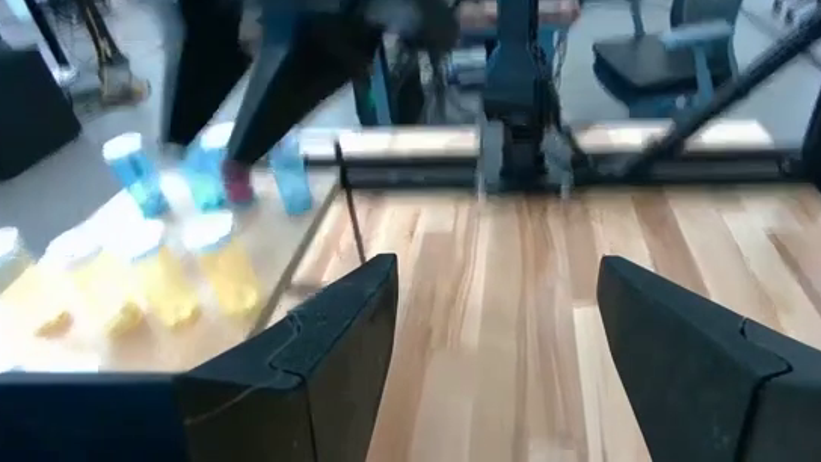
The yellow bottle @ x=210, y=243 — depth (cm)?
~27.4 centimeters.
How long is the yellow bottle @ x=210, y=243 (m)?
~0.064 meters.
